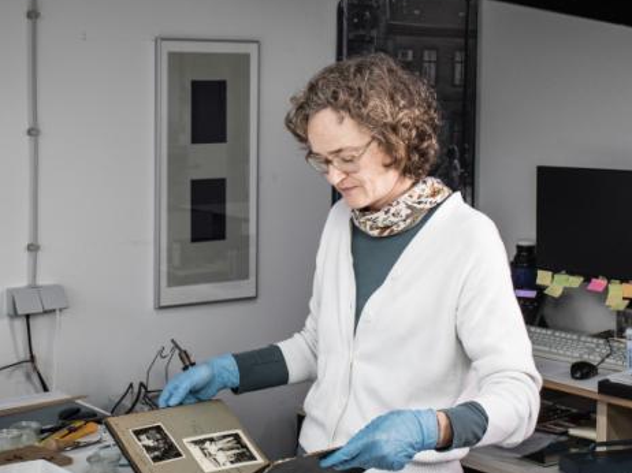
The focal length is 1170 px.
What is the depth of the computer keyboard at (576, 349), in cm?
361.5
